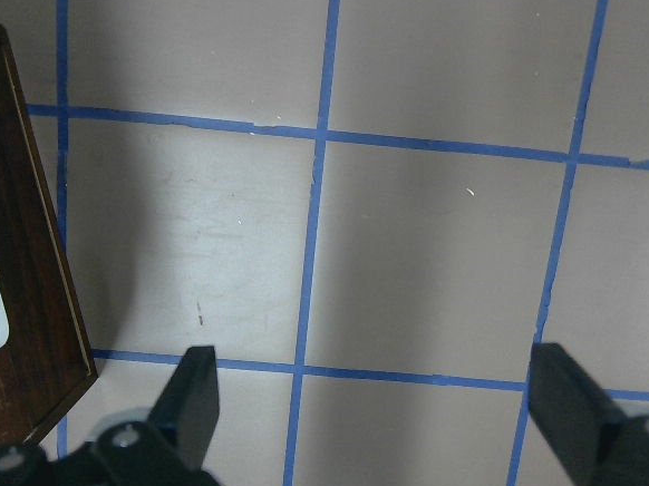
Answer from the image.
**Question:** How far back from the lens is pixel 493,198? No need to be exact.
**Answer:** About 49 cm

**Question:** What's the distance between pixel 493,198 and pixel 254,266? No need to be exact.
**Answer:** About 24 cm

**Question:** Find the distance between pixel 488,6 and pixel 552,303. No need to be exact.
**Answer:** About 29 cm

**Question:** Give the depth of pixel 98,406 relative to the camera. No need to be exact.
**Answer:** About 54 cm

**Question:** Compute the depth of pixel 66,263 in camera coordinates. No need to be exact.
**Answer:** About 50 cm

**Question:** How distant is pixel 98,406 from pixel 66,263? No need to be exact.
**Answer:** About 15 cm

